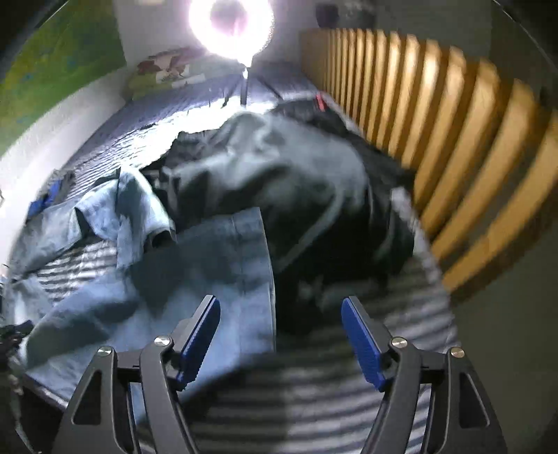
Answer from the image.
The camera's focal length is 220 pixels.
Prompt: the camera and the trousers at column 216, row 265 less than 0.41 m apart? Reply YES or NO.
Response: YES.

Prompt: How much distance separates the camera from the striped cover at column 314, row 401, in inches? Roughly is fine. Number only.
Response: 7

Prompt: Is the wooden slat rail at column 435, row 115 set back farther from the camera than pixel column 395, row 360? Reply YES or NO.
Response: YES.

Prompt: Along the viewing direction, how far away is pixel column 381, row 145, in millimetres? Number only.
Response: 403

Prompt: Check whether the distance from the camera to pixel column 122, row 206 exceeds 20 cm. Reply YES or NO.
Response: YES.

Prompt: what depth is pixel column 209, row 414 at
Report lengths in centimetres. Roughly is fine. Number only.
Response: 17

